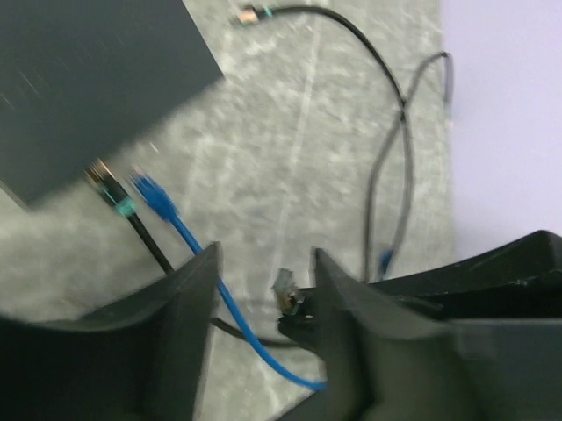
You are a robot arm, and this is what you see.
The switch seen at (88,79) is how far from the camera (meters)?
0.195 m, roughly.
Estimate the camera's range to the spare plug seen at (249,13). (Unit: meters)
0.310 m.
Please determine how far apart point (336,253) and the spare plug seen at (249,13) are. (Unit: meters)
Close to 0.261 m.
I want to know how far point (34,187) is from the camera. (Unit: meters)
Somewhere near 0.176 m.
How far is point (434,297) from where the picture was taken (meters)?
Approximately 0.147 m.
